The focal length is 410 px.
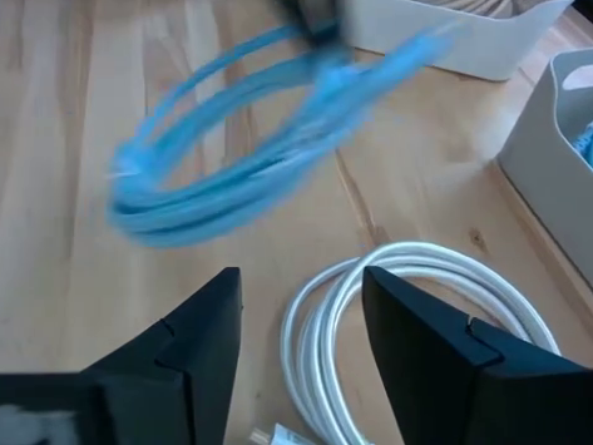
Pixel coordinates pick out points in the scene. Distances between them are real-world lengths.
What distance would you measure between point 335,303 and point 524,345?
0.16 metres

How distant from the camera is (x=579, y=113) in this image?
1.092ft

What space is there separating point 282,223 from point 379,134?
12.0 cm

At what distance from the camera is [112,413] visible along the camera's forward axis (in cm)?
3.6

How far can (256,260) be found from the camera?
0.25 metres

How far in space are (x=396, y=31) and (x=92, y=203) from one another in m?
0.30

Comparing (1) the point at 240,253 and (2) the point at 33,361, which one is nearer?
(2) the point at 33,361

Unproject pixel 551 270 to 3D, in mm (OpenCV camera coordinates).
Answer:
(166, 31, 277)

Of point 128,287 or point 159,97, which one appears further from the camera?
point 159,97

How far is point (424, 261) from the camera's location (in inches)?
10.11

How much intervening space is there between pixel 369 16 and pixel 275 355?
0.30 meters

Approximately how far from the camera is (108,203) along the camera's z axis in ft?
0.85

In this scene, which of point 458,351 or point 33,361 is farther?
point 33,361

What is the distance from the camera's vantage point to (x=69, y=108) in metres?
0.30

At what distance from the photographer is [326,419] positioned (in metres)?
0.19

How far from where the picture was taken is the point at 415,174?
0.31 meters

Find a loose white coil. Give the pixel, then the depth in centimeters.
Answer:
[342, 295], 23.4 centimeters

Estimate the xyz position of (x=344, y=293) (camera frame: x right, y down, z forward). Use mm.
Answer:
(27, 40, 235)
